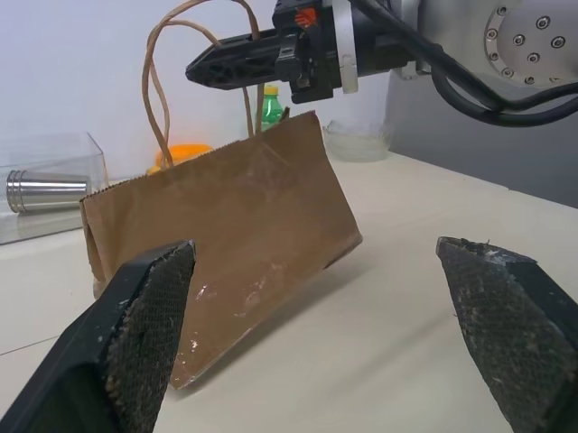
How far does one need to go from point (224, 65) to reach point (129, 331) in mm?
208

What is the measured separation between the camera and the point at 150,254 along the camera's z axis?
8.5 centimetres

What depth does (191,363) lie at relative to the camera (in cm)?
24.1

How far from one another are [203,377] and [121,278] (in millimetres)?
222

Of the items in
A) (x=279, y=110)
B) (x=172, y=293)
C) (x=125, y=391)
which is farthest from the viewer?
(x=279, y=110)

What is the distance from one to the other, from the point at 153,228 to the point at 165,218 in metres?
0.010

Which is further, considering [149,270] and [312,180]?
[312,180]

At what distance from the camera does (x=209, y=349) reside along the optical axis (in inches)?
9.63

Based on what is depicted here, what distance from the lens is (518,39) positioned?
18.6 cm

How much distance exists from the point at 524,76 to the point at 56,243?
49.7cm

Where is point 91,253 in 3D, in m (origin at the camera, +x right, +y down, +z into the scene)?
(-0.118, 0.022, 0.212)

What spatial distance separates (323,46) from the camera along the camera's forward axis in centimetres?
20.9

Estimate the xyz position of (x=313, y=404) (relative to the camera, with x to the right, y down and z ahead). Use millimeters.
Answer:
(17, 131, 246)

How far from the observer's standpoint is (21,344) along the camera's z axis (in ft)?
0.953

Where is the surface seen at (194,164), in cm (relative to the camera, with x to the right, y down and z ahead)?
(-6.4, -3.5, 24.2)

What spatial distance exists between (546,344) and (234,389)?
0.237 meters

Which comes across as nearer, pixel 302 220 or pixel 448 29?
pixel 448 29

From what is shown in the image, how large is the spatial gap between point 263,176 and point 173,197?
0.071 meters

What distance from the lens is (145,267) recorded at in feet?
0.246

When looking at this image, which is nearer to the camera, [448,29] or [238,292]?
[448,29]

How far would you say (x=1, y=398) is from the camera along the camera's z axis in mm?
246

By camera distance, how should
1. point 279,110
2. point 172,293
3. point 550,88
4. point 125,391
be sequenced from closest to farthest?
point 125,391, point 172,293, point 550,88, point 279,110

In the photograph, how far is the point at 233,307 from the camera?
10.03 inches
